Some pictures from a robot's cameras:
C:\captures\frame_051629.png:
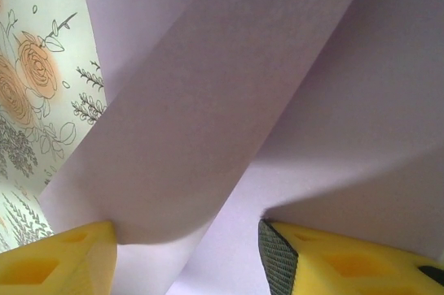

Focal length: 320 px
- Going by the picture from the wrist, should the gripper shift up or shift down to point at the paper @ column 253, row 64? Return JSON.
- {"result": "up"}
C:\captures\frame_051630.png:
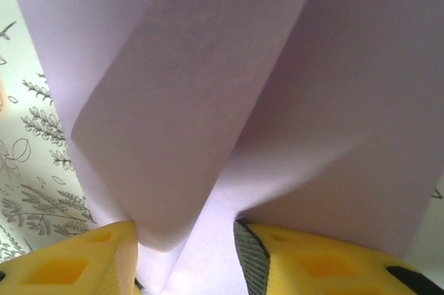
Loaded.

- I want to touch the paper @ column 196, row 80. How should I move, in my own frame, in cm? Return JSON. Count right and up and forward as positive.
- {"right_cm": 0.0, "up_cm": 4.8, "forward_cm": -0.2}
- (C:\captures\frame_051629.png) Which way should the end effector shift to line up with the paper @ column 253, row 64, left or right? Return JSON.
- {"result": "right"}
